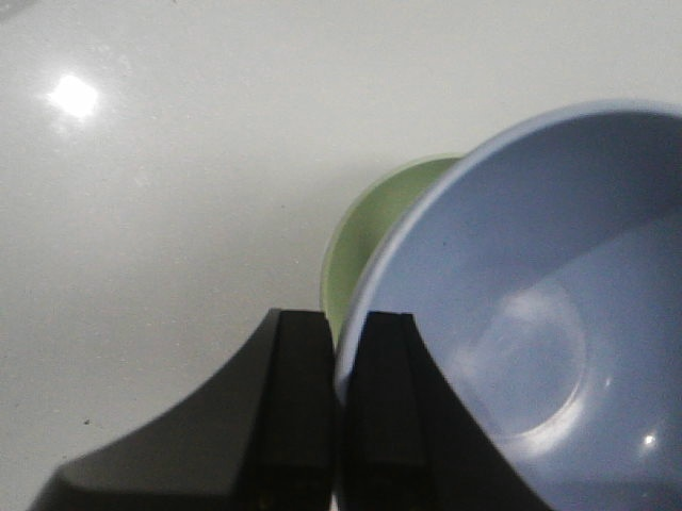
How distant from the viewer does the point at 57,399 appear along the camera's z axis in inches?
11.01

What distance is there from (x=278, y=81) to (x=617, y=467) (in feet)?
0.822

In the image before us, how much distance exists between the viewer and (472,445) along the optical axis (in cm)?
7.7

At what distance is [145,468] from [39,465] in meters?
0.268

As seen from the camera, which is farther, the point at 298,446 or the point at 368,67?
the point at 368,67

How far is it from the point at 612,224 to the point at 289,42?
223 millimetres

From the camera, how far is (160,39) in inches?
12.10

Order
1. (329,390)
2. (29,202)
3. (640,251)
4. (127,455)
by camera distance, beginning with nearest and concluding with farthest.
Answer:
1. (127,455)
2. (329,390)
3. (640,251)
4. (29,202)

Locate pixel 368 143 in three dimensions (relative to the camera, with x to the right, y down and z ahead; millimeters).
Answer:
(15, -52, 308)

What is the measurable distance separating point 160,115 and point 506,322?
0.752ft

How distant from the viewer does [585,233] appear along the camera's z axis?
0.511ft

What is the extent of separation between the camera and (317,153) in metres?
0.305

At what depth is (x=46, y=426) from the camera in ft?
0.911

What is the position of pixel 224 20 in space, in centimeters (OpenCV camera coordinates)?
(-7.0, -12.5, 31.2)

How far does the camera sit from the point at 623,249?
0.158 m

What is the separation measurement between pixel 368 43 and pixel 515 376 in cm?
22.3

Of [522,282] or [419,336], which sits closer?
[419,336]

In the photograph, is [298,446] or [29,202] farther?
[29,202]

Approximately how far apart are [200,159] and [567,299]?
213 millimetres

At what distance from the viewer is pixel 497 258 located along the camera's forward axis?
155 mm

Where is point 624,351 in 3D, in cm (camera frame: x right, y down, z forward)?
(8.8, 3.7, 16.3)

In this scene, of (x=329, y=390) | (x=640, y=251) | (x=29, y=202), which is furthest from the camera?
(x=29, y=202)

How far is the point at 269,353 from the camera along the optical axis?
0.315 feet
